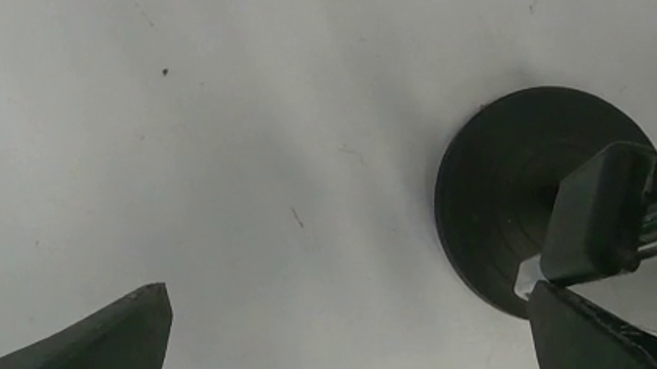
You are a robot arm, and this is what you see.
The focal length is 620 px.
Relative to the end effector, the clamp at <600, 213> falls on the right.
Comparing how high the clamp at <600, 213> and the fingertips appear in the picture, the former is higher.
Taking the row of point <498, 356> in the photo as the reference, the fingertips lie above it.
